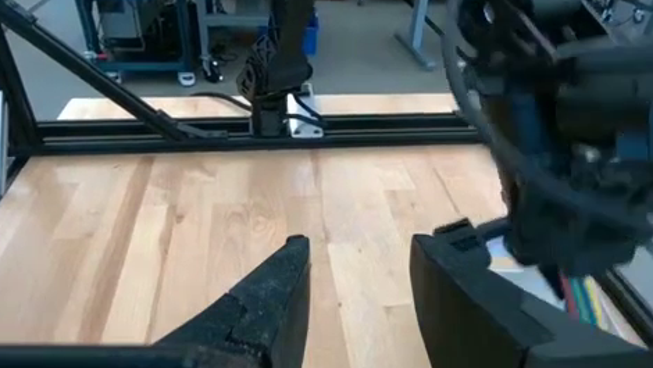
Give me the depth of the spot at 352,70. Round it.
297 cm
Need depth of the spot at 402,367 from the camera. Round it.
42 cm
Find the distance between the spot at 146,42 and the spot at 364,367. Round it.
272 cm
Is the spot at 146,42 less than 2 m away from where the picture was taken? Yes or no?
no
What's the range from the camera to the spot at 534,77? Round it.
28 cm
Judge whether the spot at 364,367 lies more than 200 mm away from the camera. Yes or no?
yes
